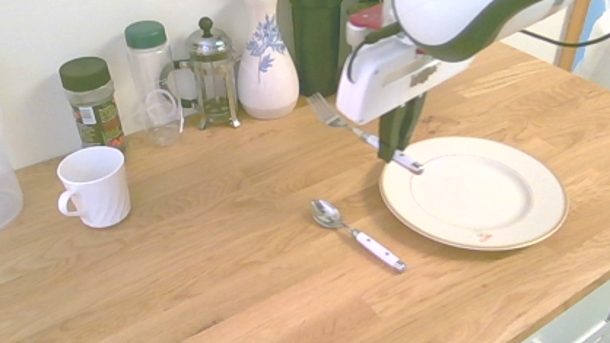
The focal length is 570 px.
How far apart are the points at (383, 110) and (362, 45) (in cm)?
8.6
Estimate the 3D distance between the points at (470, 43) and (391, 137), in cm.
26.6
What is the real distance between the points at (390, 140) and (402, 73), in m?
0.11
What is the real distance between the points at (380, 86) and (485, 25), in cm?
18.2
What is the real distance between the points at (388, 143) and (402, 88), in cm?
10.1
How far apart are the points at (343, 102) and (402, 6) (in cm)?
16.2
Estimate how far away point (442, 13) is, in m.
0.41
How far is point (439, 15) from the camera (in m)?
0.41
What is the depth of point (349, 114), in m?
0.59
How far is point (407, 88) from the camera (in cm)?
61.5
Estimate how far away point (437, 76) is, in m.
0.65
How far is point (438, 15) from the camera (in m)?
0.41
